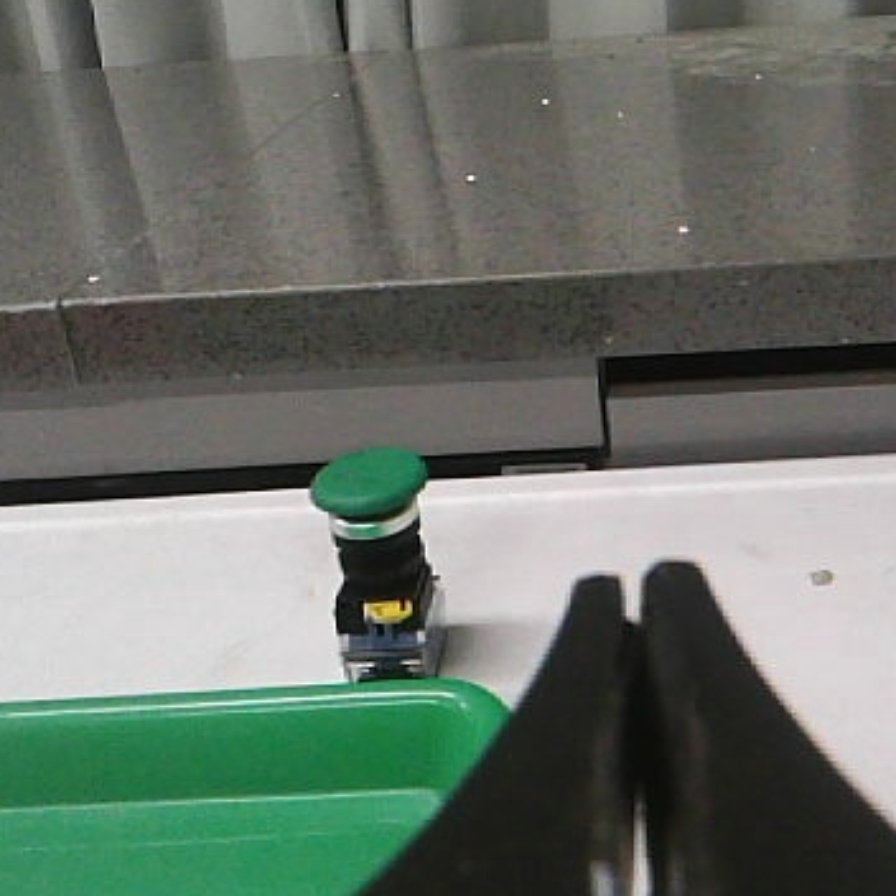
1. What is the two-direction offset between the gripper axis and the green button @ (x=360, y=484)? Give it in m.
Aligning the claw with the green button @ (x=360, y=484) in gripper coordinates takes 0.092 m left and 0.124 m down.
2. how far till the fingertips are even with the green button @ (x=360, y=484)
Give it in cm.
26.9 cm forward.
